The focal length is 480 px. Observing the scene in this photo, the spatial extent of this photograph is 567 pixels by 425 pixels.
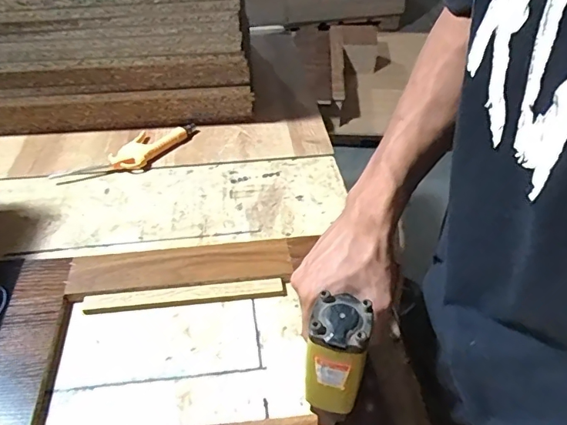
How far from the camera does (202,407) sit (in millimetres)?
456

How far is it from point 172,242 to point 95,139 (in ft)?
1.023

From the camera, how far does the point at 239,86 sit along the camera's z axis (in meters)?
0.804

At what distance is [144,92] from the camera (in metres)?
0.791

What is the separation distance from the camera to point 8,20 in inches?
26.60

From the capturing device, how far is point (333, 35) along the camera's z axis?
275.9 centimetres

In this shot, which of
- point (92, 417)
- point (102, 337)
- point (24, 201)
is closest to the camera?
point (92, 417)

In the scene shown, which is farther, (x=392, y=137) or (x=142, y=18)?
(x=142, y=18)

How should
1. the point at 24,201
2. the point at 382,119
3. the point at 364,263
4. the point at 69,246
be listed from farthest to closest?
the point at 382,119, the point at 24,201, the point at 69,246, the point at 364,263

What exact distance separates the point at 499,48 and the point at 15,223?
25.51 inches

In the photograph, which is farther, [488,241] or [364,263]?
[364,263]

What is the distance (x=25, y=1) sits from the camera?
0.666 m

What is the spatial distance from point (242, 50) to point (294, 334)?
466 mm

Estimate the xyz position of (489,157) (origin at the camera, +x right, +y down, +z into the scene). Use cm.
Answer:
(11.8, -3.2, 28.5)

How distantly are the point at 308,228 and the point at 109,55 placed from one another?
0.419 metres

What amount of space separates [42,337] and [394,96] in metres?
2.413

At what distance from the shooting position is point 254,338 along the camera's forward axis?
1.705 ft

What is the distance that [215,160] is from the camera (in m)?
0.771

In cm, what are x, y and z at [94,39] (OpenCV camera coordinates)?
(-29.2, -26.7, 71.3)

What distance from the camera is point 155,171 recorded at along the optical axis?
750 mm

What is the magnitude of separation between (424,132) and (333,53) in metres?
2.289

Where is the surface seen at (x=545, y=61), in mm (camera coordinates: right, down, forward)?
(119, -69, 228)

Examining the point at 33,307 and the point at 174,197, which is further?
the point at 174,197
